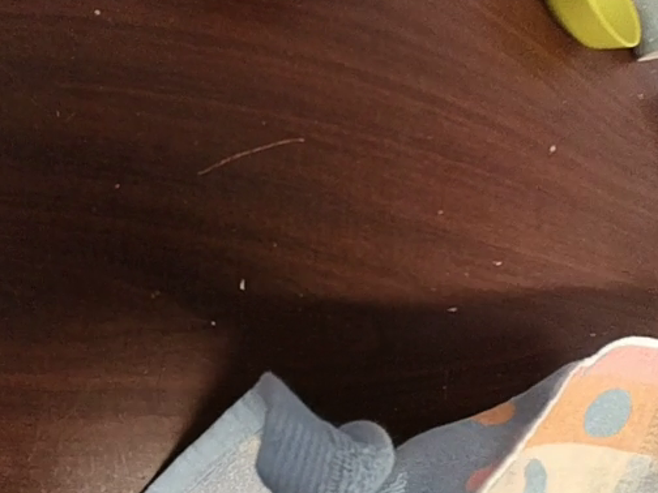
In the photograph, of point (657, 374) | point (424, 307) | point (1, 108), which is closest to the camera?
point (1, 108)

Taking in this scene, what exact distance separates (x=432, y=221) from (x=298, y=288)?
89 millimetres

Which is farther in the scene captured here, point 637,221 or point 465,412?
point 637,221

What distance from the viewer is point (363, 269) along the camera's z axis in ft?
0.727

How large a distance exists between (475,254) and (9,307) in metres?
0.247

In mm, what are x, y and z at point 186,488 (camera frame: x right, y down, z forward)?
(-65, 108, 169)

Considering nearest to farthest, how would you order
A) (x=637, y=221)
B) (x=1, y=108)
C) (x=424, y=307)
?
(x=1, y=108) < (x=424, y=307) < (x=637, y=221)

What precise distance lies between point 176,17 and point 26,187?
10.8 centimetres

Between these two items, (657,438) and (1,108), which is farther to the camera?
(657,438)

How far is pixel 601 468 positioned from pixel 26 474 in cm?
39.1

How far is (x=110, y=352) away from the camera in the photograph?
0.167 metres

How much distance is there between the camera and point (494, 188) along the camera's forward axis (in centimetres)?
26.7

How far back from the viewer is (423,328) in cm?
23.4

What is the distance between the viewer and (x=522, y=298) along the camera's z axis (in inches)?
10.65

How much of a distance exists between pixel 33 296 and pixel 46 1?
0.143 metres

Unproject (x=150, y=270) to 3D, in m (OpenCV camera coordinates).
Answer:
(-0.076, 0.009, 0.178)

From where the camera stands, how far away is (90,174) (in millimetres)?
170

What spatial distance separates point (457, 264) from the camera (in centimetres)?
24.8

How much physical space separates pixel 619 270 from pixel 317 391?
0.297m

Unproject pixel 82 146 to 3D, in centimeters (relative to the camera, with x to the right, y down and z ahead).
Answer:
(-10.7, -4.6, 16.9)

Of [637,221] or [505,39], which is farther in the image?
[637,221]

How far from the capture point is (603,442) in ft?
0.900

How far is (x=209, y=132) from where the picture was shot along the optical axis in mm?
194
